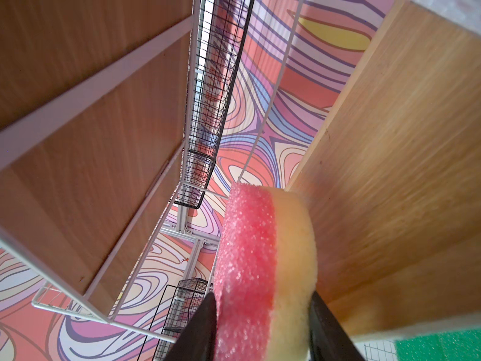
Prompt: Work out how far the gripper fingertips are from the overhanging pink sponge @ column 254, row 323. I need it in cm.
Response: 2.2 cm.

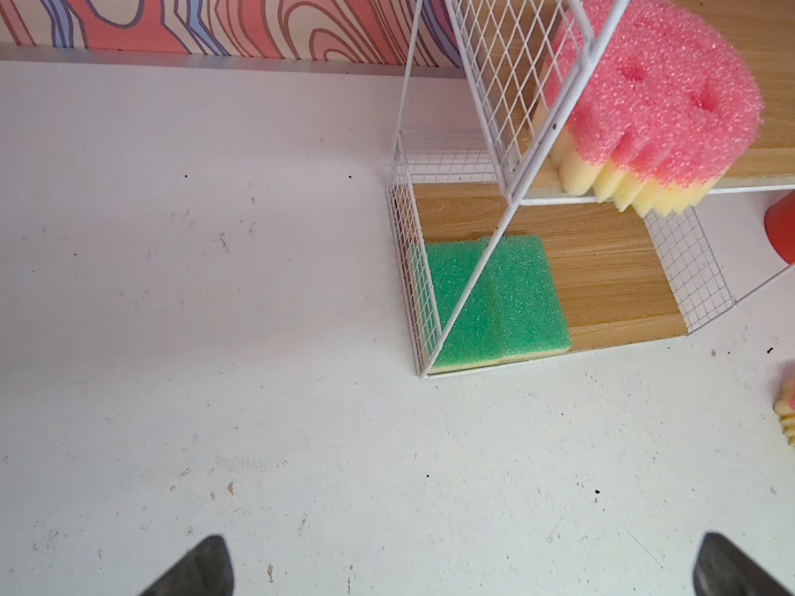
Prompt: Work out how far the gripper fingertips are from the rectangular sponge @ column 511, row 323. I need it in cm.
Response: 33.8 cm.

